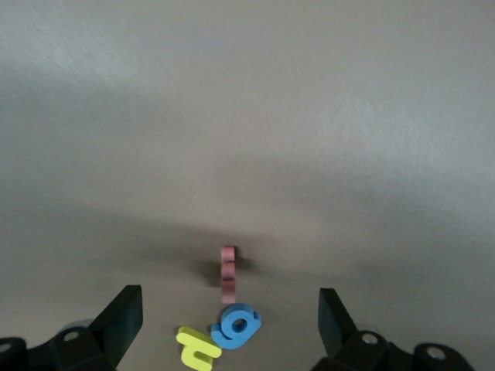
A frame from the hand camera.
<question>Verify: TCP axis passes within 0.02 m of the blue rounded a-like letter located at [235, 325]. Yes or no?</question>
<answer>no</answer>
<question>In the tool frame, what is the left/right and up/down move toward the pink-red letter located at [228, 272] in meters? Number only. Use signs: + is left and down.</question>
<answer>+0.003, -0.009</answer>
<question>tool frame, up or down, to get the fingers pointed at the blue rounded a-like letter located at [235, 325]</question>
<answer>down</answer>
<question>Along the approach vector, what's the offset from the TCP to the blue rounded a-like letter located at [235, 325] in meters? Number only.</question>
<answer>0.043</answer>
